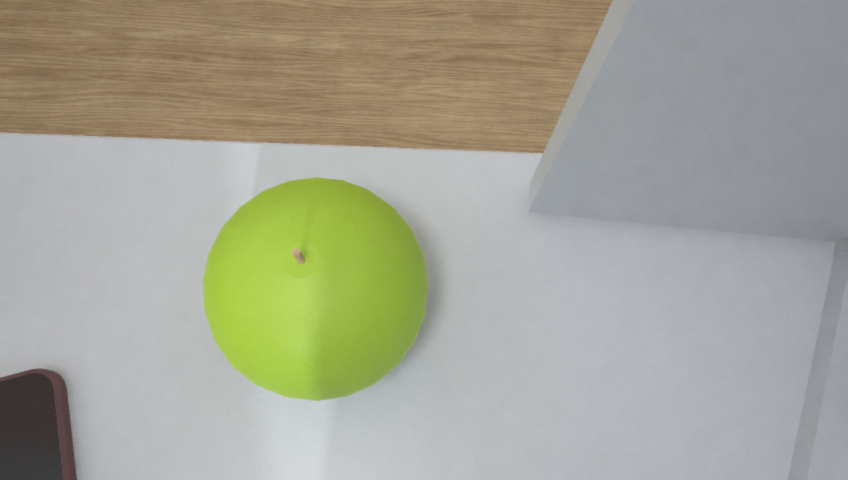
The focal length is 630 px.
Q1. Point (710, 179) or point (94, 56): which one is nearer the camera?
A1. point (710, 179)

Q2. Between point (822, 49) and point (662, 267), what's closest to the camera?
A2. point (822, 49)

Q3. Could you work out the distance between point (662, 267) and point (94, 56)? [cm]
A3. 103.6

Q4. Let me check the distance from point (809, 211) to point (710, 179). [cm]
A4. 5.4

Q5. Please report the distance between the lens and point (284, 391). [cm]
A5. 21.7

